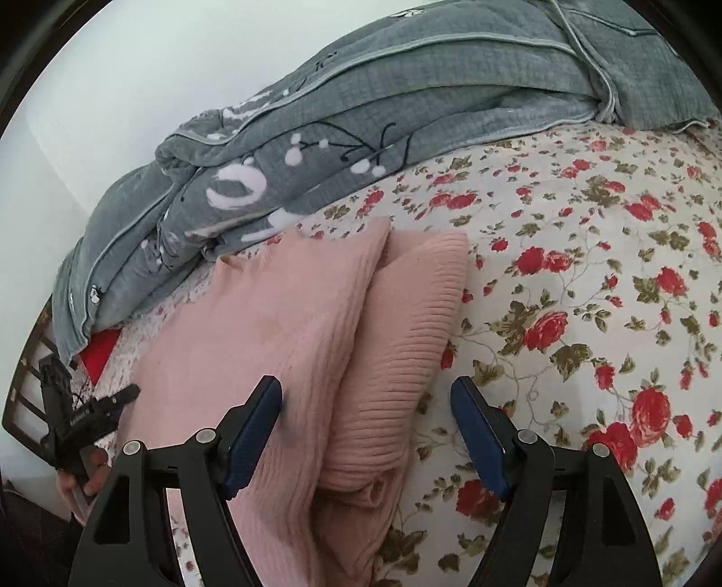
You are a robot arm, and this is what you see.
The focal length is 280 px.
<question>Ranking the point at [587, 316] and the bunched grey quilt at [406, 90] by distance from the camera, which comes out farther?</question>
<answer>bunched grey quilt</answer>
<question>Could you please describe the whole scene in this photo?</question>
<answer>A folded pink ribbed garment or cloth lies on a bed covered with a white sheet patterned with red roses and green leaves. Behind it, a bunched grey-blue blanket with white designs is heaped near a pale wall. Two dark gripper fingers with blue pads reach in from the bottom, and another gripper-like device with a hand beside it is visible at the left.</answer>
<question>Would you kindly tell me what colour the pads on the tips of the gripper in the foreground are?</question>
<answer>The pads on the gripper's tips are dark blue.</answer>
